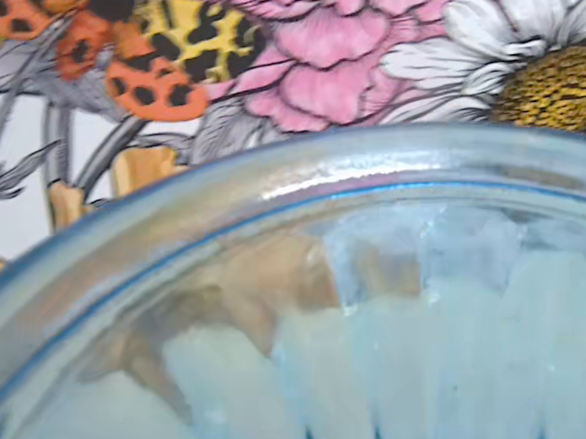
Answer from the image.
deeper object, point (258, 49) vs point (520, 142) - point (258, 49)
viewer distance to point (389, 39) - 14.3 inches
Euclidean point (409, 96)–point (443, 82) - 1.0 inches
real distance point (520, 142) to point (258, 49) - 11.2 inches
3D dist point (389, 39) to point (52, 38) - 7.3 inches
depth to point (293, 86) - 14.7 inches
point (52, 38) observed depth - 13.8 inches
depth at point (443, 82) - 15.0 inches
